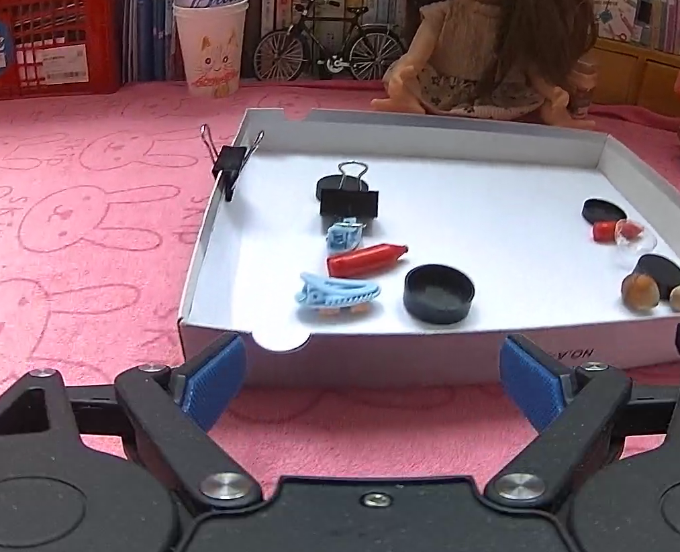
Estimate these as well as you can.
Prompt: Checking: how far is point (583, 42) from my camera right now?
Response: 40.4 centimeters

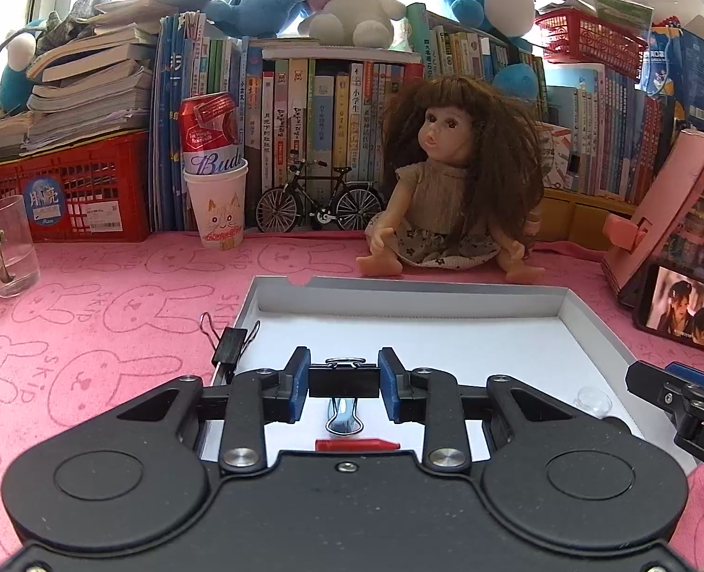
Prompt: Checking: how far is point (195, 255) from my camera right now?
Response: 38.7 centimeters

